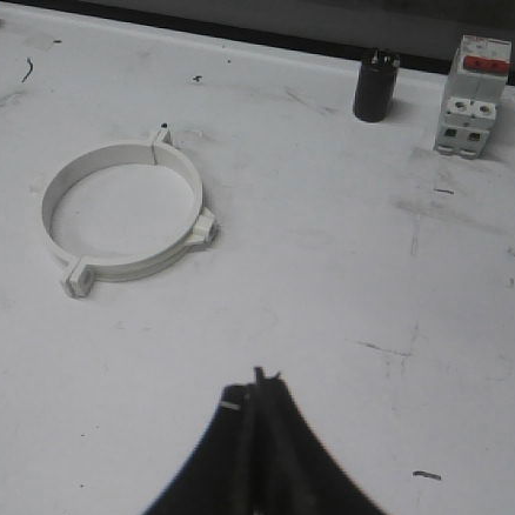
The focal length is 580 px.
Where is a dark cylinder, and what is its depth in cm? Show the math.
Position in the image: (380, 64)
Edge pixels: (369, 122), (382, 50)
Size in pixels = √((382 - 369)² + (122 - 50)²) = 73 px
Physical size ≈ 5.6 cm
Depth = focal length × physical size / size in pixels = 580 × 5.6 / 73 = 44.5 cm
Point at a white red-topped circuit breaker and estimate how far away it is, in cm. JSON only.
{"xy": [479, 73], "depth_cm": 41.4}
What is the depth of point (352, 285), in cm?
39.8
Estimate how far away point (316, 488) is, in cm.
7.6
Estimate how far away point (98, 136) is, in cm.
48.3
